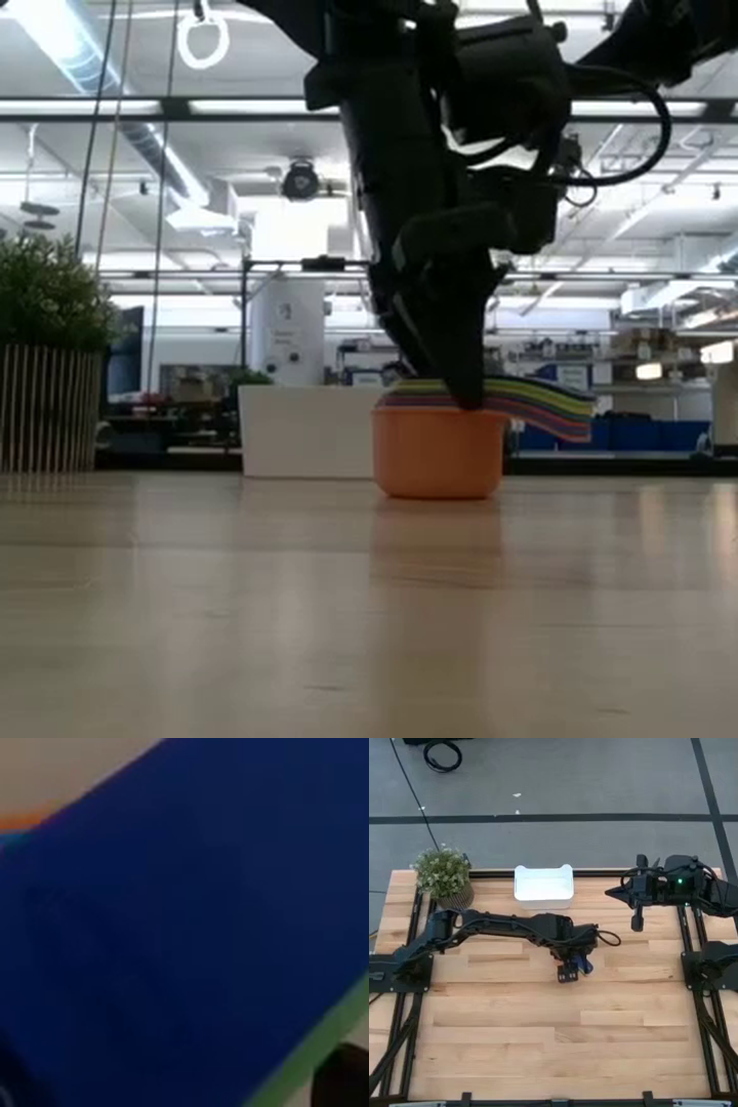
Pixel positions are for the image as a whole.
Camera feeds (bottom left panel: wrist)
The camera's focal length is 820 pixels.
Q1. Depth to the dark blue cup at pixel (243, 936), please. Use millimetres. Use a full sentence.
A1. From where the picture was taken, the dark blue cup at pixel (243, 936) is about 91 millimetres away.

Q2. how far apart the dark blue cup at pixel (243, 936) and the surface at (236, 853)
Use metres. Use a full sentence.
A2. A straight line from the dark blue cup at pixel (243, 936) to the surface at (236, 853) would be 0.009 metres long.

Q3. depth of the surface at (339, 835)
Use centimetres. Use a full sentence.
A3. The distance from the camera to the surface at (339, 835) is 9.5 centimetres.

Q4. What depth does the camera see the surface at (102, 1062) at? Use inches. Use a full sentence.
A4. The estimated depth of the surface at (102, 1062) from the camera is 3.4 inches.

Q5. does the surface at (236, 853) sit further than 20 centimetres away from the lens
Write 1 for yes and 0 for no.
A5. 0

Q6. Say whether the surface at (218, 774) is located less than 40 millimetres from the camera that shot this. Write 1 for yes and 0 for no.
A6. 0

